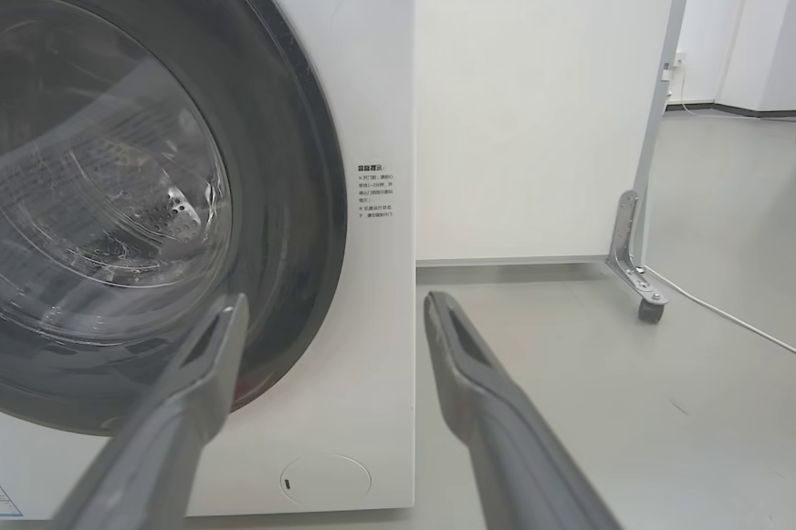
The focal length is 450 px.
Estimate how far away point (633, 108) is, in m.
0.911
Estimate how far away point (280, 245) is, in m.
0.394
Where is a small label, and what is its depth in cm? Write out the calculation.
Location: (373, 190)
Opposite edges: (374, 163), (374, 219)
Apparent size = 219 - 163 = 56 px
Real size ~ 4.8 cm
Distance from the camera = focal length * real size / apparent size = 450 * 4.8 / 56 = 38.6 cm
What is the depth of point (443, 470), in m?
0.683
